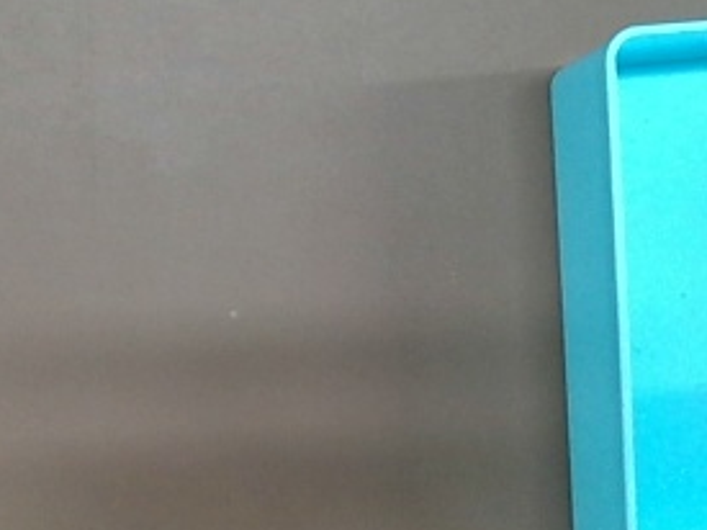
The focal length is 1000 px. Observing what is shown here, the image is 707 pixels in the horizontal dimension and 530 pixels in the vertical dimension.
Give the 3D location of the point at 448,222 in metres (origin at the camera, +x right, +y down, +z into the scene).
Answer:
(0.051, -0.024, 0.579)

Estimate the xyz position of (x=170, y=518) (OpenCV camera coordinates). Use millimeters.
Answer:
(-107, 148, 571)

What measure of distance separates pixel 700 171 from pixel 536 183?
0.092m

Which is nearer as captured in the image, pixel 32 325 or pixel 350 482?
pixel 32 325

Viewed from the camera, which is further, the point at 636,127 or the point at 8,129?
the point at 636,127

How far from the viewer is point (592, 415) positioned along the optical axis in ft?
1.812

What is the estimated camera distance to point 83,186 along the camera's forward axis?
1.786 ft

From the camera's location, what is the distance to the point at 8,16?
529 millimetres

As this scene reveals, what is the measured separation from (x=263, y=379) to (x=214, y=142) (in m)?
0.138

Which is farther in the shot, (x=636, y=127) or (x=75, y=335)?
(x=636, y=127)

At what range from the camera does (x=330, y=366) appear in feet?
1.891

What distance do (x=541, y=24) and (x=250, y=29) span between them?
0.161 metres

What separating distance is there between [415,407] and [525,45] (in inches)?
8.38

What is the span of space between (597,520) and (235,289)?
0.755 feet

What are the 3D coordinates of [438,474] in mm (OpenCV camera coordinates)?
(47, 121, 592)

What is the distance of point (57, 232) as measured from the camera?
0.545m

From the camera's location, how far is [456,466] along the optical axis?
23.37 inches

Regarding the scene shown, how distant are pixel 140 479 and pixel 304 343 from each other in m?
0.124

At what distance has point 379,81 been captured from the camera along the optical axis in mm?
564

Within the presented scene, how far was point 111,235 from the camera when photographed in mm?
550

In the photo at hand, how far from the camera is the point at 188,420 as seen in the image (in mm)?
567
